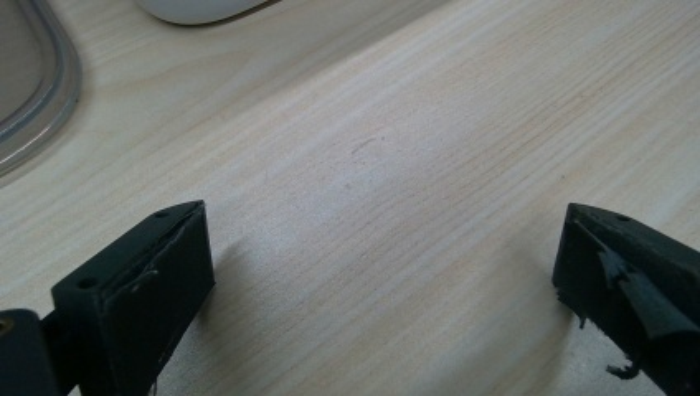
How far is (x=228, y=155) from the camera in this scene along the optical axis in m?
0.114

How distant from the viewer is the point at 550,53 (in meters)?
0.134

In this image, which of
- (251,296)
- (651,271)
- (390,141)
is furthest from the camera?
(390,141)

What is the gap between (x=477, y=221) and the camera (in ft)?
0.340

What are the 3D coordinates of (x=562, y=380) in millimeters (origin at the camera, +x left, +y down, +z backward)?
(-51, 44, -85)

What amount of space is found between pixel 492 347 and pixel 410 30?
0.115m

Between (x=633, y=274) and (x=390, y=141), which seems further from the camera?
(x=390, y=141)

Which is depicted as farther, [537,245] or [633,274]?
[537,245]

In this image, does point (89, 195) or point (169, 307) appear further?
point (89, 195)

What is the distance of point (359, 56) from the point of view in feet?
0.437

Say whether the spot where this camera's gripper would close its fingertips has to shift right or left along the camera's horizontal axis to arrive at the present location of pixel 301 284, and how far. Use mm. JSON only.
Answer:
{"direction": "left", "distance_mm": 23}

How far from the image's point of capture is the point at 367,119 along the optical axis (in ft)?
0.394

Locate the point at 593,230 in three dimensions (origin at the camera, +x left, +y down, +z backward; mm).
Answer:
(-50, 7, -73)

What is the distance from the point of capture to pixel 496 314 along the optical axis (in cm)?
9.2

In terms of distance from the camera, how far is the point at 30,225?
10.4 cm

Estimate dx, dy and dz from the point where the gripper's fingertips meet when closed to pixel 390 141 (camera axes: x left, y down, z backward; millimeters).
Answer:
(-3, -26, -3)

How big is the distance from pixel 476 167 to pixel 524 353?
0.176 ft

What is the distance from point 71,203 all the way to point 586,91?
173mm

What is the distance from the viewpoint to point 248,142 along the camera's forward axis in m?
0.116

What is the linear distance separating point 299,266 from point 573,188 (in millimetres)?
85

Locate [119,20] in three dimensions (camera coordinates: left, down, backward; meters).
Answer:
(0.092, -0.071, -0.143)

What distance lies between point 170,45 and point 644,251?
6.18 inches

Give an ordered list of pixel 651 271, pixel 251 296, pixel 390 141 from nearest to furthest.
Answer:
pixel 651 271 < pixel 251 296 < pixel 390 141

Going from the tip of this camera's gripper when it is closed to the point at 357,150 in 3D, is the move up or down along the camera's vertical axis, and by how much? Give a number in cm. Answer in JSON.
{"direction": "up", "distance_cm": 2.3}

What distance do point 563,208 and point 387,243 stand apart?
0.176 ft

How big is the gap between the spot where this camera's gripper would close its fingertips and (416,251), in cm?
1.8

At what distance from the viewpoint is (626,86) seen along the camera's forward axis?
0.127m
